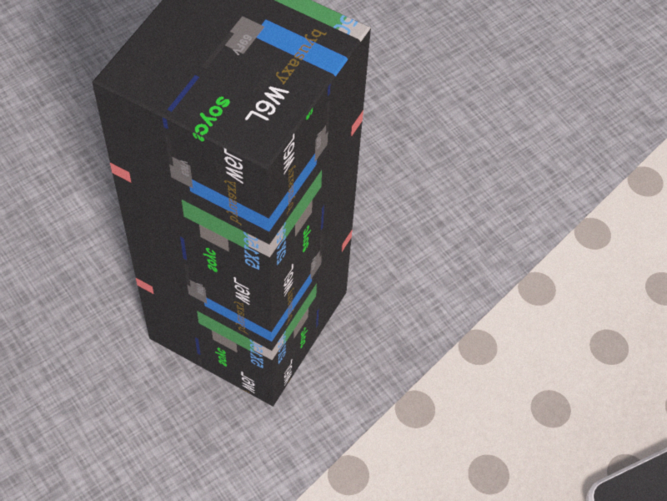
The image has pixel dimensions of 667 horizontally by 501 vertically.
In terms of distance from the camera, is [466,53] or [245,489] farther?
[466,53]

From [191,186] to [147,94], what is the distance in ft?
0.135

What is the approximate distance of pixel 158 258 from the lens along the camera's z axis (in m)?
0.503

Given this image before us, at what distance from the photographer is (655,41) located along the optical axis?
0.694 m

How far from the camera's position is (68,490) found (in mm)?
548

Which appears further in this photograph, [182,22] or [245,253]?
[245,253]

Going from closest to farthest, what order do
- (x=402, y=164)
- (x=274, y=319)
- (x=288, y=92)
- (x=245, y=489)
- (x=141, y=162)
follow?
(x=288, y=92) < (x=141, y=162) < (x=274, y=319) < (x=245, y=489) < (x=402, y=164)

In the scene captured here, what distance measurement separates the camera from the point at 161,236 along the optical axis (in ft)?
1.590

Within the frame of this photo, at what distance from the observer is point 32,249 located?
611 mm

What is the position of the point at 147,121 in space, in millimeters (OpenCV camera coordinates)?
(-64, -45, 415)

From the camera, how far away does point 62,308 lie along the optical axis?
1.951 feet

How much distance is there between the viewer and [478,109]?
665 mm

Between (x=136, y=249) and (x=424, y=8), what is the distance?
0.275m

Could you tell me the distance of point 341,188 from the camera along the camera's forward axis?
19.58 inches

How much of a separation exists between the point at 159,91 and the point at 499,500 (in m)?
0.259

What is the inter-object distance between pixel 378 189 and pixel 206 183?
8.66 inches

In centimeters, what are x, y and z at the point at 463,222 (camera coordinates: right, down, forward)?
(6.8, -1.5, 62.8)
